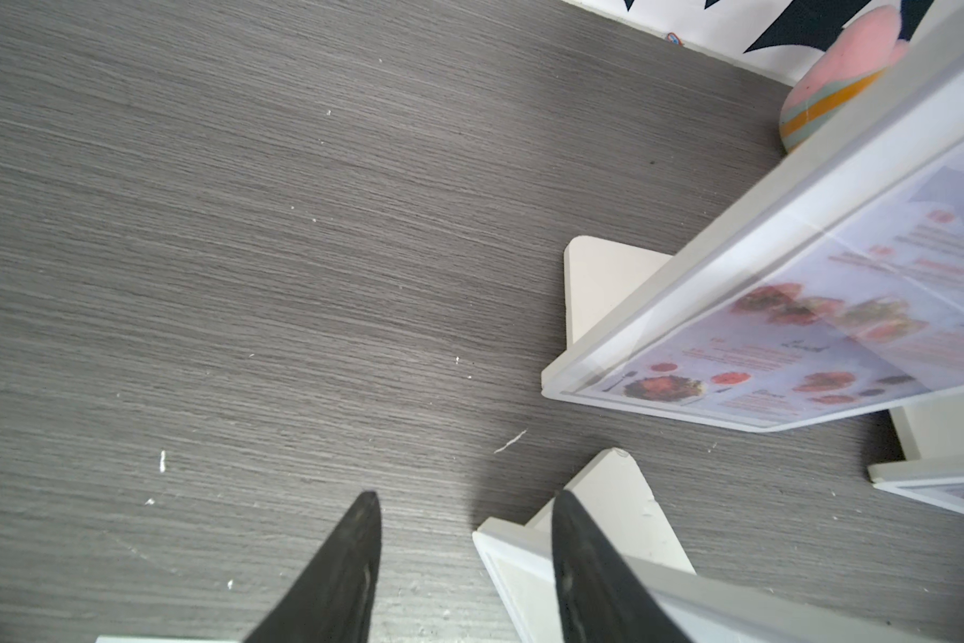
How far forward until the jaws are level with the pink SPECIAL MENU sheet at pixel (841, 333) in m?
about 0.051 metres

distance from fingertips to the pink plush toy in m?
about 0.384 metres

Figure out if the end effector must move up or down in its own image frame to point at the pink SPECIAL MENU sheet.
up

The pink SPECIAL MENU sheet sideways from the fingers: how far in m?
right 0.139 metres

